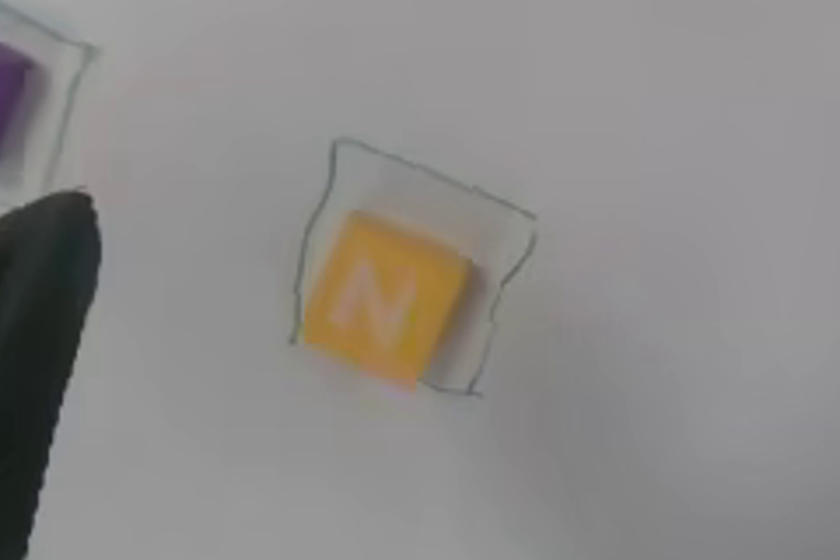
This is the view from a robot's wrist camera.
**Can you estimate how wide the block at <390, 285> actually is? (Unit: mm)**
roughly 30mm

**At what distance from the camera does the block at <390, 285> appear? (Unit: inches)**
roughly 9.8in

